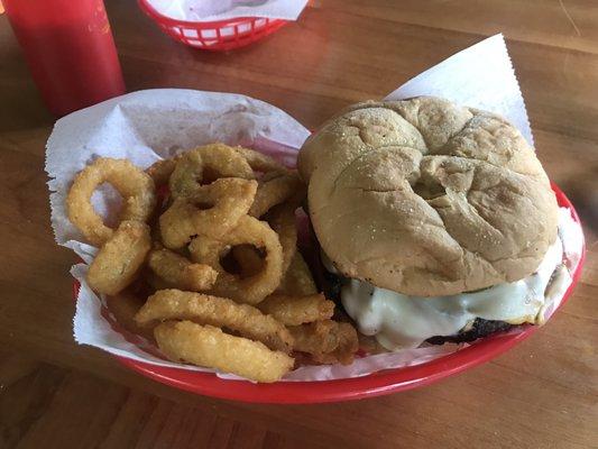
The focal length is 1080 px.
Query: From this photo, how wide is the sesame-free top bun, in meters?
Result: 0.116
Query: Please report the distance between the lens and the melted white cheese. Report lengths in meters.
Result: 0.492
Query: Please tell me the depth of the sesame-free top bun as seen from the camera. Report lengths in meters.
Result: 0.481
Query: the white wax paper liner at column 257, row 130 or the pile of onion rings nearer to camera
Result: pile of onion rings
